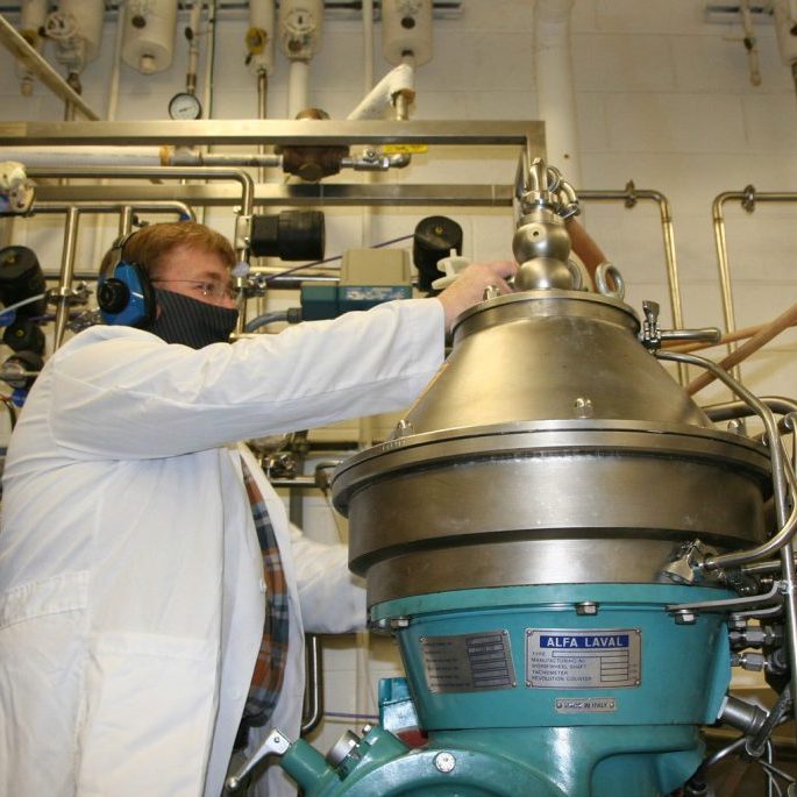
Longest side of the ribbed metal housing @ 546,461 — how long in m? 0.56
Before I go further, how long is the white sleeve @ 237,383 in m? 0.59
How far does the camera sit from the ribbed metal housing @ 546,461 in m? 1.77
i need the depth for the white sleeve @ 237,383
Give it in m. 2.06
